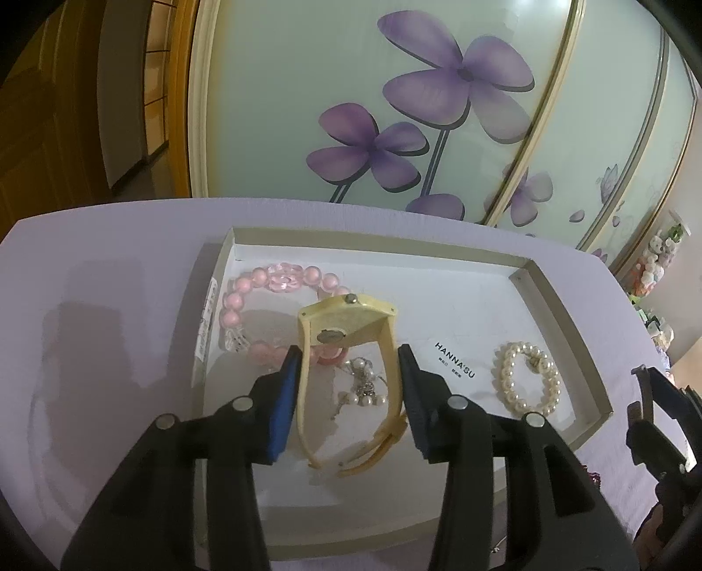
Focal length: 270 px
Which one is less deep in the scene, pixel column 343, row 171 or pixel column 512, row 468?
pixel column 512, row 468
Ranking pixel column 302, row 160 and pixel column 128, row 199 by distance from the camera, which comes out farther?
pixel column 128, row 199
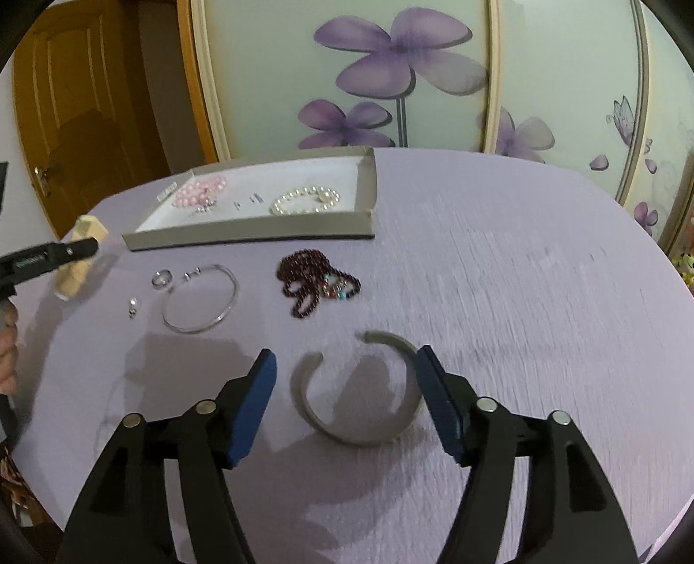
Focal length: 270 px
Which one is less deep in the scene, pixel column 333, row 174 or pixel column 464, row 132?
pixel column 333, row 174
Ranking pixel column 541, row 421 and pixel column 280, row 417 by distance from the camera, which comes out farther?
pixel column 280, row 417
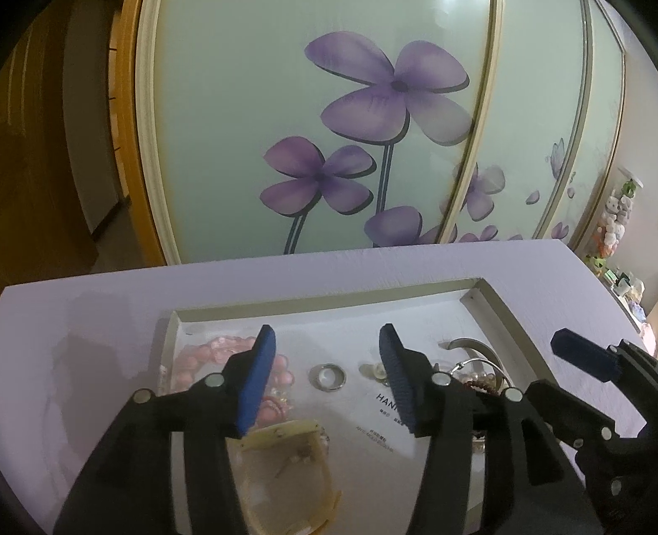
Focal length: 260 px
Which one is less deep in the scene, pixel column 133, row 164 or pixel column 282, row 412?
pixel column 282, row 412
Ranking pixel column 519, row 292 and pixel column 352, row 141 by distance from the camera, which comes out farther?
pixel column 352, row 141
